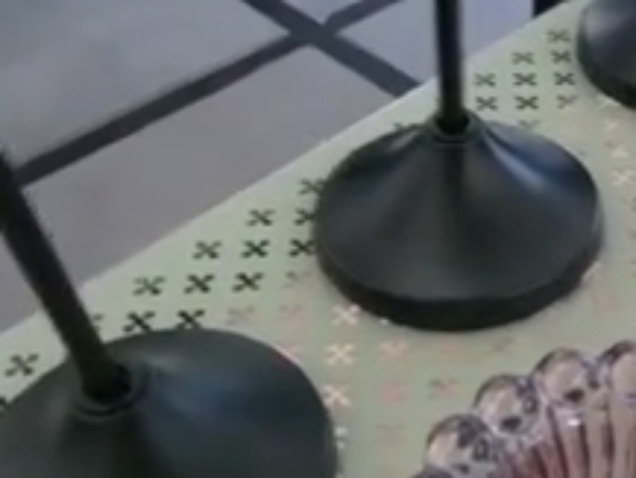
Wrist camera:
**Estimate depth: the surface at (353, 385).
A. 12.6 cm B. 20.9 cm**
B. 20.9 cm

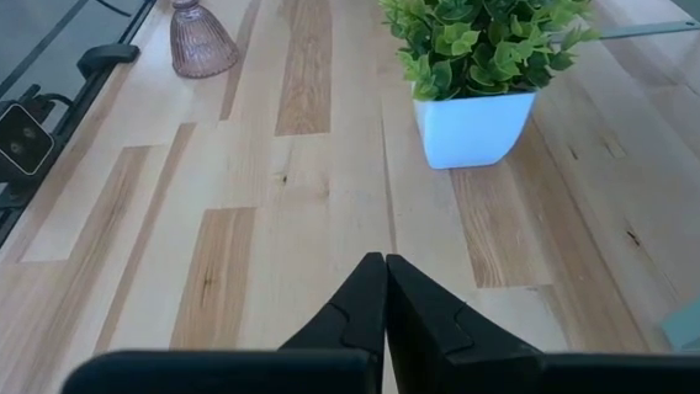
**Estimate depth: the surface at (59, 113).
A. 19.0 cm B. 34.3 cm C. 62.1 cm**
B. 34.3 cm

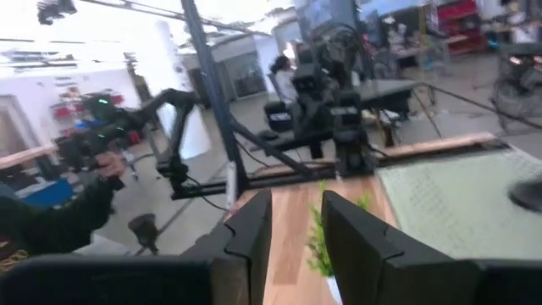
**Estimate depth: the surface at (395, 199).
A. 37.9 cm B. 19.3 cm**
A. 37.9 cm

